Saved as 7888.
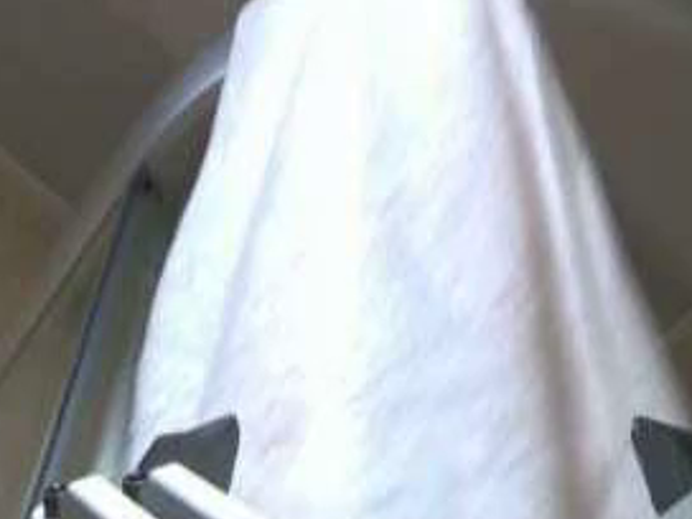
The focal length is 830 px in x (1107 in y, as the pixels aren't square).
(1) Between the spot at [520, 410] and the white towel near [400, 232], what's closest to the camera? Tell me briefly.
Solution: the spot at [520, 410]
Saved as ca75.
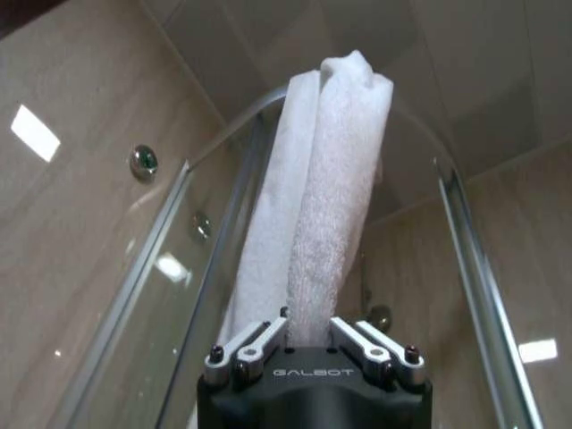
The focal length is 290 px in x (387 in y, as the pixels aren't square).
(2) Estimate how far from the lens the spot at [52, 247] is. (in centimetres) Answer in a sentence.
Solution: It's roughly 72.4 centimetres from the lens.
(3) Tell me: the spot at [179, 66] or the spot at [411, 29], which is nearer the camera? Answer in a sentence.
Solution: The spot at [411, 29] is the nearer one.
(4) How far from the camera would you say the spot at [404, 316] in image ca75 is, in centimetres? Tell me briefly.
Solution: About 122.2 centimetres from the camera.
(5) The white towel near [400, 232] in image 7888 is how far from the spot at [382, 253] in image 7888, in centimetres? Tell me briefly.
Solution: roughly 1.0 centimetres
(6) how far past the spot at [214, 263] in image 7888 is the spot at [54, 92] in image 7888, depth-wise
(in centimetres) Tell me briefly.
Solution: 72.4 centimetres more distance.
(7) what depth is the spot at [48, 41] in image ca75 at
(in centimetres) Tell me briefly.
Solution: Depth: 85.0 centimetres.
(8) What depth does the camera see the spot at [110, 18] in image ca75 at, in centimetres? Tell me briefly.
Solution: Around 104.4 centimetres.
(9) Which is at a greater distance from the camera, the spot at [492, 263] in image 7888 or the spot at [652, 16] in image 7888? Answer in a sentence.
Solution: The spot at [652, 16] in image 7888 is more distant.
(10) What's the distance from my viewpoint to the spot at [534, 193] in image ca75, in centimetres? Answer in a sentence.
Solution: It's roughly 113.5 centimetres from the lens.
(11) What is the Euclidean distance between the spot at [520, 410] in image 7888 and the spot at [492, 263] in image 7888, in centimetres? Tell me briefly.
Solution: Around 5.8 centimetres.
